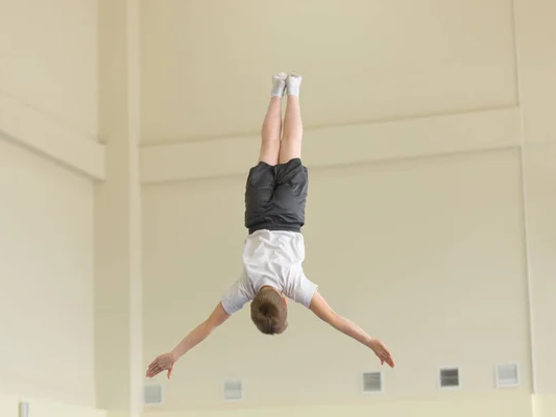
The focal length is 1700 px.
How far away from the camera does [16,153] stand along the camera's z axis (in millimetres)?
14639

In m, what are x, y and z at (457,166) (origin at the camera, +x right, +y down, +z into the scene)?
(1.64, -0.39, 15.54)

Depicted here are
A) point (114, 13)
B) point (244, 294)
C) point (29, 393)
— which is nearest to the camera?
point (244, 294)

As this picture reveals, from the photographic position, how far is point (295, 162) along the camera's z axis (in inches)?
407

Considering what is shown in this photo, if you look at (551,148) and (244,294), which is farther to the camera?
(551,148)

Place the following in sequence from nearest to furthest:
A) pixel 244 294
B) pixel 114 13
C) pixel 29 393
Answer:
pixel 244 294, pixel 29 393, pixel 114 13

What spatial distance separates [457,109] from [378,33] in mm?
1121

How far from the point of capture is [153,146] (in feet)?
55.3

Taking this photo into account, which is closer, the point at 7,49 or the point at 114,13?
the point at 7,49

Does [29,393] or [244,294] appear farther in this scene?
[29,393]

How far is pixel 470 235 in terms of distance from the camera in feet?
50.2

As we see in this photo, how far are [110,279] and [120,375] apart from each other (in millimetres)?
960

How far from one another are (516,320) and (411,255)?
1.17 meters

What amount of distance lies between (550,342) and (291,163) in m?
5.16

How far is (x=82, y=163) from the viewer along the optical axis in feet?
52.9

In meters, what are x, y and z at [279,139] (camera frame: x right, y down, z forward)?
(0.01, -0.44, 10.79)

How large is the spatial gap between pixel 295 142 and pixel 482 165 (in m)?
5.13

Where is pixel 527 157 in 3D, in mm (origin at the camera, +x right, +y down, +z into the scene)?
(2239, -454, 15250)

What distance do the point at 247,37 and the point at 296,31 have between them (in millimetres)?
542

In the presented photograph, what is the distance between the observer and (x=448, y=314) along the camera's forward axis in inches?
597

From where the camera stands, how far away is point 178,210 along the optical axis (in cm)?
1668

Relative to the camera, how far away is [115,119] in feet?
55.3

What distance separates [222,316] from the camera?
10014 millimetres
